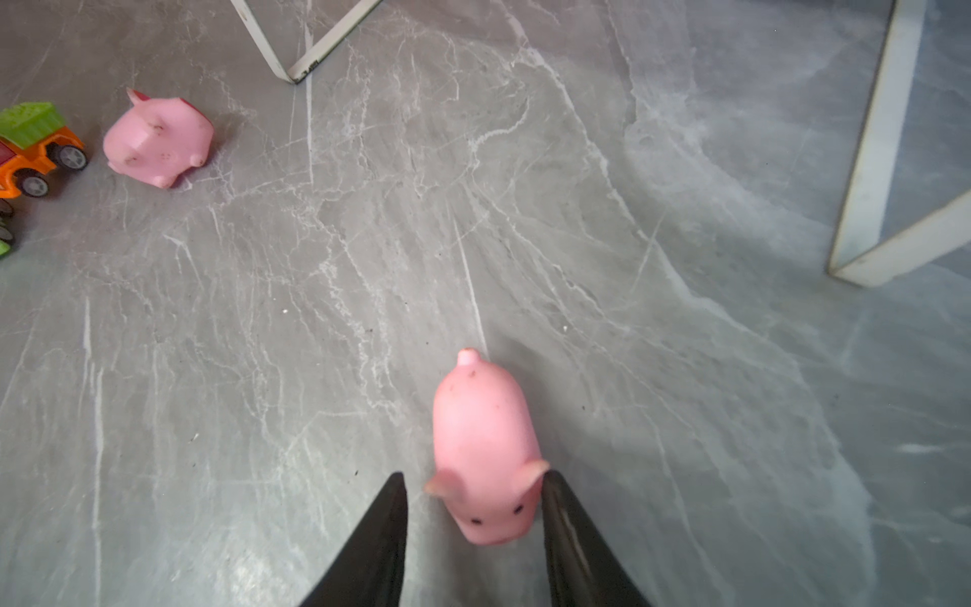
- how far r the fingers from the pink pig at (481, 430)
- Distance from the claw tips to the pink pig at (481, 430) is estimated at 0.7 in.
